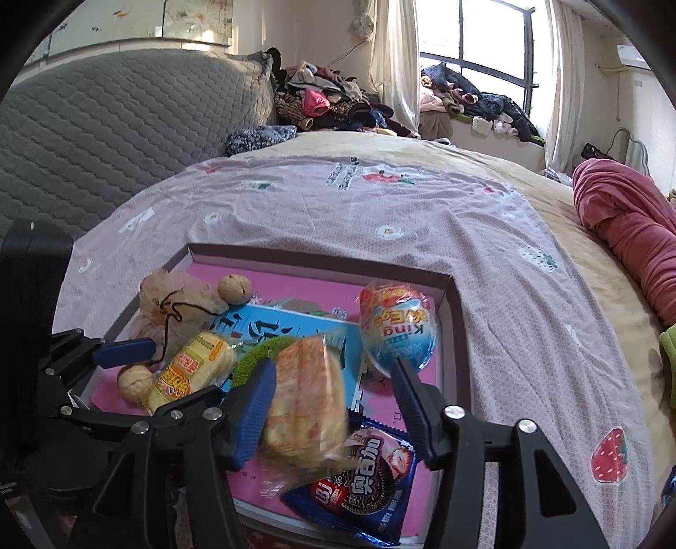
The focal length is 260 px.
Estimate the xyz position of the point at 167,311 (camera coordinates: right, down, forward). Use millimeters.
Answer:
(-139, 13, 182)

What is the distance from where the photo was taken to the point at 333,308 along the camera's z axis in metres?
0.237

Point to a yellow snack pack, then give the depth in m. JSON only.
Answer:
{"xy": [190, 372], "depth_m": 0.155}

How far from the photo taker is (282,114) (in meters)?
1.266

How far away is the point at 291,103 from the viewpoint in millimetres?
1255

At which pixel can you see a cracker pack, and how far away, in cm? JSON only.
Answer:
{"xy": [302, 406], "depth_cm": 12.3}

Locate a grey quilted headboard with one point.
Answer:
(127, 123)

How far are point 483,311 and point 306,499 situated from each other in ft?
0.736

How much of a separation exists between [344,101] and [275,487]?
6.004 ft

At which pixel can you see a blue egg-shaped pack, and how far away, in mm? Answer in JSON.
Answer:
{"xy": [399, 334], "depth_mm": 159}

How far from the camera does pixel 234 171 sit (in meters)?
0.563

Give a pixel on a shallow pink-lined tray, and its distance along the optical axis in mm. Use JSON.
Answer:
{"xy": [448, 296], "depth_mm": 224}

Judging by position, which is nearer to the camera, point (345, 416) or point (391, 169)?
point (345, 416)

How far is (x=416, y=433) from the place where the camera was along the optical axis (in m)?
0.075

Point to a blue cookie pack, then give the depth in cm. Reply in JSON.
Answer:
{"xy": [363, 486], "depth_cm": 10.7}

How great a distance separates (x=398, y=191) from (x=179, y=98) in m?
0.886

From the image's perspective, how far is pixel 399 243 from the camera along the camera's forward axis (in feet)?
1.013

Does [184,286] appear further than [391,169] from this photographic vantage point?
No

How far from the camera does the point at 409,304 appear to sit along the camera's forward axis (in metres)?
0.168

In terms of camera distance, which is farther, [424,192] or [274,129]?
[274,129]

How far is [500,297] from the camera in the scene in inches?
9.54

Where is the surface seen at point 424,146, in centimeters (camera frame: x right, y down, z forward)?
(40.3, -67.9, 99.4)

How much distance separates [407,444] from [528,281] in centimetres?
26.1
